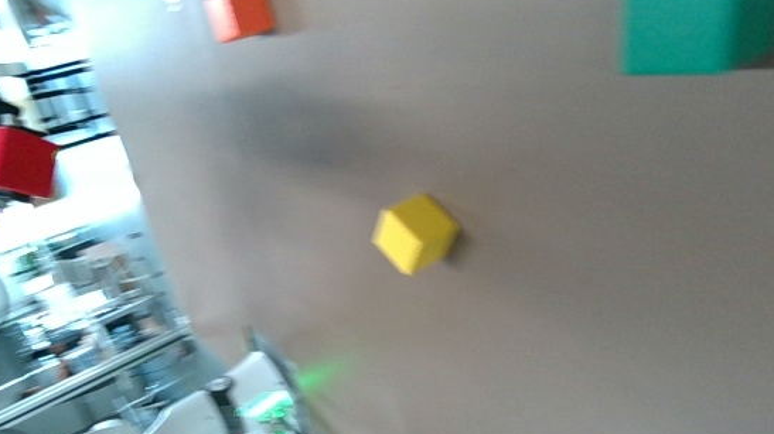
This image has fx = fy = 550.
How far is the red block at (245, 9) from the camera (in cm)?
65.5
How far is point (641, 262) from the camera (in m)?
0.37
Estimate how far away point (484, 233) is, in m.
0.48
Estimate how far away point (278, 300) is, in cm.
97.3
